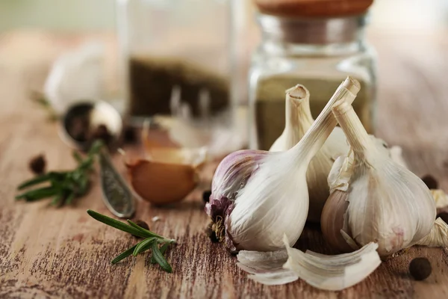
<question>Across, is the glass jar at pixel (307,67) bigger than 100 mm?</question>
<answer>no</answer>
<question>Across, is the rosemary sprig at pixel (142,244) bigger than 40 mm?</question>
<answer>no</answer>
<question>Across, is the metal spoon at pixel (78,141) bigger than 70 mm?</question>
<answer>no</answer>
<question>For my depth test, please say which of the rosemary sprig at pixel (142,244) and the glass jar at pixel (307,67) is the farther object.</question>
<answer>the glass jar</answer>
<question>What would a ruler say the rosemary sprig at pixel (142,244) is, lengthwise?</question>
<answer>48 mm</answer>
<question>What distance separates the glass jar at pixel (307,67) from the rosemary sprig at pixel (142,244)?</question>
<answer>153 mm</answer>
